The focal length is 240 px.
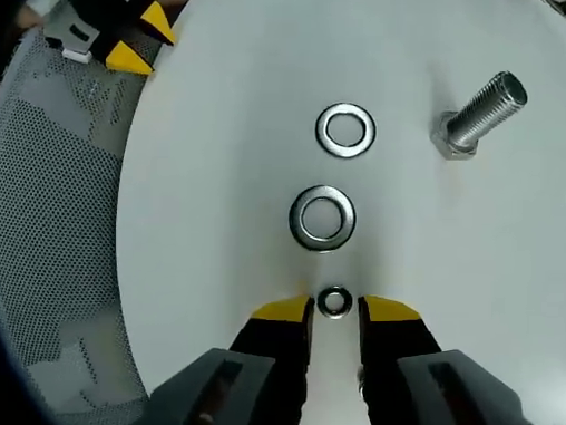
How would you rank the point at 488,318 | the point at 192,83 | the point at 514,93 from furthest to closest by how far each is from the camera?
the point at 192,83 → the point at 488,318 → the point at 514,93

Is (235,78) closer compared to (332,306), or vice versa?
(332,306)

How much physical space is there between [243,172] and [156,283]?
102 mm

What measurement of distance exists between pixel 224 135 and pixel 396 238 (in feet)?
0.40

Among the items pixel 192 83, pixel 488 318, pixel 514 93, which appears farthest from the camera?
pixel 192 83

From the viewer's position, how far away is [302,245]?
127mm

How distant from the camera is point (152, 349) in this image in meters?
0.15

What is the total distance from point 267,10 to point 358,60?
103 millimetres

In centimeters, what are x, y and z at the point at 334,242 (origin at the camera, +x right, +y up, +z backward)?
(2.8, -1.6, -12.4)

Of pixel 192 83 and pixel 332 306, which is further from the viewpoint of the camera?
pixel 192 83

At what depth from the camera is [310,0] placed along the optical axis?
0.15m

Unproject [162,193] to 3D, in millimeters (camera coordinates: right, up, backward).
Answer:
(-86, 12, -150)

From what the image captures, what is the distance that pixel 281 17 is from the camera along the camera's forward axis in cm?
14.8

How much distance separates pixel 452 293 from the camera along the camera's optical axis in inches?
4.28

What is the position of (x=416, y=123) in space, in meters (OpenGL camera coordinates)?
(0.081, 0.055, -0.121)

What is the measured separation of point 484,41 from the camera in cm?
11.1

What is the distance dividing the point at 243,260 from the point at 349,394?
111 mm

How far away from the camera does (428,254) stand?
4.50 inches

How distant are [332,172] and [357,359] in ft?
0.37

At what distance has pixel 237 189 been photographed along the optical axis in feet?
0.46

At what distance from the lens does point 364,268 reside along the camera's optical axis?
121 mm

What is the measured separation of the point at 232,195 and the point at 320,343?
10.1cm

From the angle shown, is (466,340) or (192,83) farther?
(192,83)
